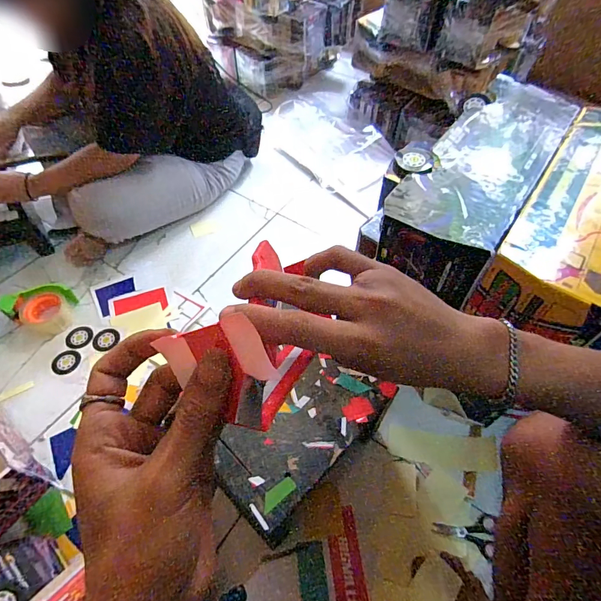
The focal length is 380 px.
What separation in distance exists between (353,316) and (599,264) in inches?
15.56

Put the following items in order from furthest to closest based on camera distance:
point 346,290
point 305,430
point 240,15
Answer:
1. point 240,15
2. point 305,430
3. point 346,290

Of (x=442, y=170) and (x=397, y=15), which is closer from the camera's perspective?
(x=442, y=170)

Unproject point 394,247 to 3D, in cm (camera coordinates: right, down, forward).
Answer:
(13.1, -7.4, 53.8)

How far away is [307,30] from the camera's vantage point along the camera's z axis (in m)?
1.15

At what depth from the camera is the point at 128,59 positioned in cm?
78.3

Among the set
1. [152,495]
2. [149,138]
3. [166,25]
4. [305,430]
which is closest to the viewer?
[152,495]

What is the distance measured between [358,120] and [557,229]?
81.9 cm

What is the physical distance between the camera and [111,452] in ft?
0.62

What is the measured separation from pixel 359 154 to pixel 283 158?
9.41 inches

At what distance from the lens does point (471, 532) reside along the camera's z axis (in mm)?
640

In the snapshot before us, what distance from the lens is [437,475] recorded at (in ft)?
2.28

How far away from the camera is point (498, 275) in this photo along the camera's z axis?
48.7cm

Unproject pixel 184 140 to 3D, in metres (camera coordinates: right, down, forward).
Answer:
(-0.277, -0.382, 0.920)

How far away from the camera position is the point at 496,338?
0.26 meters

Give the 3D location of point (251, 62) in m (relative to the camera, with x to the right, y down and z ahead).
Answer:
(-0.164, -0.796, 1.286)

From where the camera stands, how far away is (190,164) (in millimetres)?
957

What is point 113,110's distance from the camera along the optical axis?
2.689 ft

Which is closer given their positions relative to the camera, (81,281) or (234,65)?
(81,281)

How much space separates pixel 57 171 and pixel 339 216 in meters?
0.70

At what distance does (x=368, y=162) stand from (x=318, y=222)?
0.23 m

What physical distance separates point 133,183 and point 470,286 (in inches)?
30.31

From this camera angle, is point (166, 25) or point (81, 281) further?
point (81, 281)
